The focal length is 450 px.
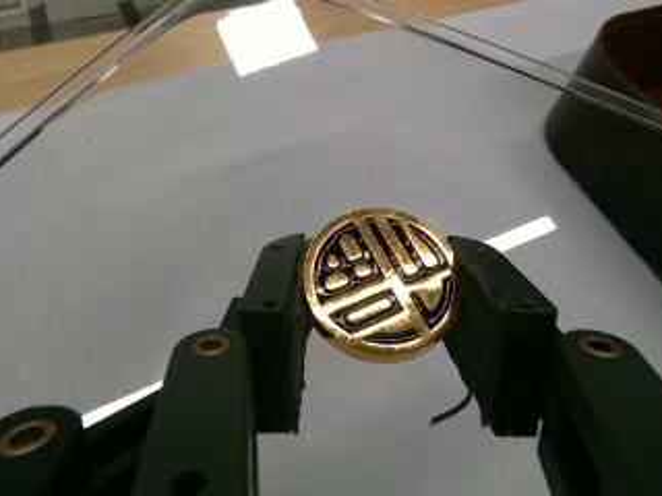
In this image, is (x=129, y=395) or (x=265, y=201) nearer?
(x=129, y=395)

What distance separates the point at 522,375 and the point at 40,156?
0.272 metres

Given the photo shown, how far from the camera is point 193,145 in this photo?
10.27 inches

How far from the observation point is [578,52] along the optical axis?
0.331 meters

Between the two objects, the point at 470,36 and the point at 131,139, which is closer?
the point at 131,139

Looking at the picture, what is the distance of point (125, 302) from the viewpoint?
0.209 metres

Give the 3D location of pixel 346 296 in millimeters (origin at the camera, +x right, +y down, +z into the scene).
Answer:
(3, 10, 91)

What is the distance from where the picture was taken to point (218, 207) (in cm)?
23.9

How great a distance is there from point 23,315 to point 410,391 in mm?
177

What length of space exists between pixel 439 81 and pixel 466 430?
0.731 feet

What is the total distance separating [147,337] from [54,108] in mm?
166

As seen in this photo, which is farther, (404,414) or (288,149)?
(288,149)

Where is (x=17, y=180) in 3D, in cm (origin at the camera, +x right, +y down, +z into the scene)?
(-16.8, -3.6, 24.2)

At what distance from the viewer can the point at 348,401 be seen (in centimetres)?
19.2

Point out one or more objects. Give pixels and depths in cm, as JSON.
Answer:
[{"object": "round gold knob", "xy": [379, 286], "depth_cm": 9.2}]

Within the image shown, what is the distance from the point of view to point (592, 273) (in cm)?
23.2

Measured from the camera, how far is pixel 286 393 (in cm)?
7.7

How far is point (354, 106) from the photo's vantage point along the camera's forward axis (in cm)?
28.6
